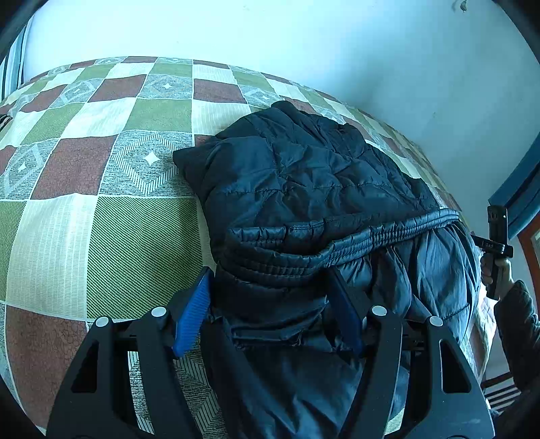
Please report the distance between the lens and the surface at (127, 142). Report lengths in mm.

Roughly 191 mm.

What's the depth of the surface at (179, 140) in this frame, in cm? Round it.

Roughly 23 cm.

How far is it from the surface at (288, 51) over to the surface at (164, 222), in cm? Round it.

Roughly 65 cm.

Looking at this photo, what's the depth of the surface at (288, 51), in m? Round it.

Roughly 0.50 m.

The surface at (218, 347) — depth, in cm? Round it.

Roughly 10 cm.

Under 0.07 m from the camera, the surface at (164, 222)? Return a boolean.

False

